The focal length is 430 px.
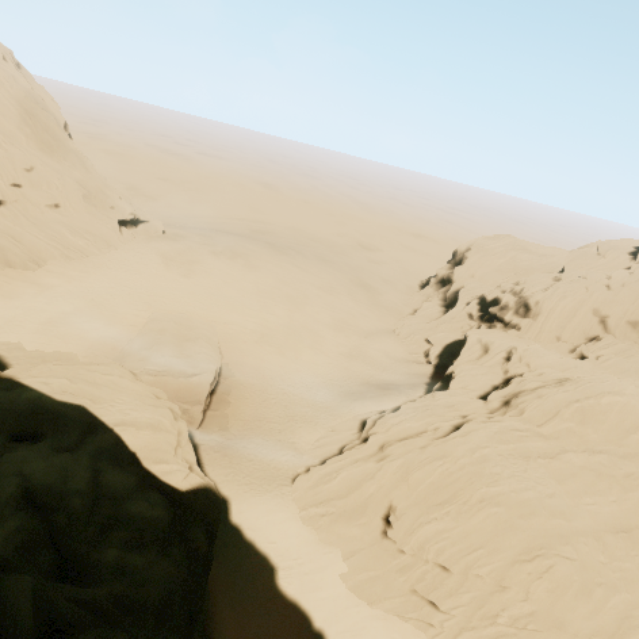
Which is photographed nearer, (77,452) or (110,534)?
(110,534)

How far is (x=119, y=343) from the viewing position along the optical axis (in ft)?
129

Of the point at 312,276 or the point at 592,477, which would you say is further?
the point at 312,276

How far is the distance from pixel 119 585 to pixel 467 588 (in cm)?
1950

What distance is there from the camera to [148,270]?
160 feet

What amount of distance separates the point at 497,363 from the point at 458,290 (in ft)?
103

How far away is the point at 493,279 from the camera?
232 ft

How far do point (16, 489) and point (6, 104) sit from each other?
46149 mm

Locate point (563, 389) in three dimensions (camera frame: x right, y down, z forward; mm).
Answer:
(17408, 5068, 31320)

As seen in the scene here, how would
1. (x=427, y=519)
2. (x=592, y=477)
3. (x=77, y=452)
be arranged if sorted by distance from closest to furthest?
(x=77, y=452) → (x=427, y=519) → (x=592, y=477)

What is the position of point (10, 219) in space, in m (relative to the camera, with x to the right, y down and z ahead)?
(-31.31, -9.95, 43.21)

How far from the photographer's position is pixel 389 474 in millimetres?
29058

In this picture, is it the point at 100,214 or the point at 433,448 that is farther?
the point at 100,214

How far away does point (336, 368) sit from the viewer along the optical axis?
1938 inches

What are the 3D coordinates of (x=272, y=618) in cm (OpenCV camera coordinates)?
(-277, 1762, 2488)

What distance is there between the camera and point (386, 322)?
217ft

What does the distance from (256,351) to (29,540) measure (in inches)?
1238

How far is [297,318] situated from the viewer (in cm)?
5362

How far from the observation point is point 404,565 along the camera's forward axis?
26596mm

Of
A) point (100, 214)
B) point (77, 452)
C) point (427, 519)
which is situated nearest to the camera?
point (77, 452)

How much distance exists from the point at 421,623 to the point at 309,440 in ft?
50.4

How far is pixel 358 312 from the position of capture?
6397 cm

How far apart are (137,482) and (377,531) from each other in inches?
660
